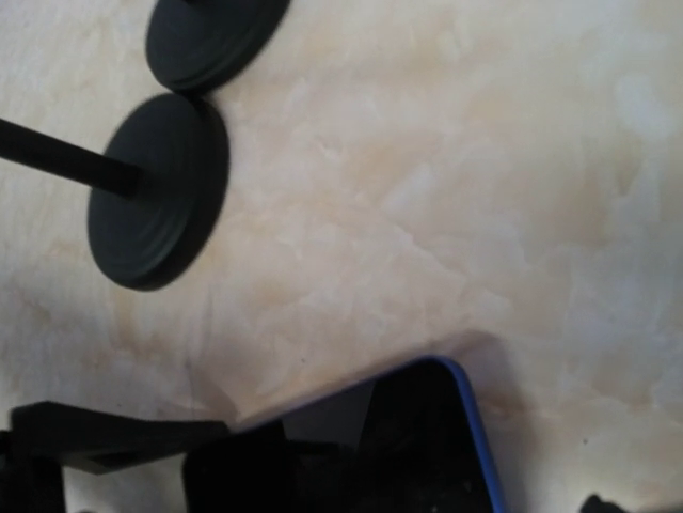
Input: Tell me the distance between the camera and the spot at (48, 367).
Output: roughly 340 millimetres
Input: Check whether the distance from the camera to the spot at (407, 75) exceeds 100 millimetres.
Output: yes
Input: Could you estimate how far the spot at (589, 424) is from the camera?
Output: roughly 152 millimetres
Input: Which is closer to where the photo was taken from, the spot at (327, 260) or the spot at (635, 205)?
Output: the spot at (635, 205)
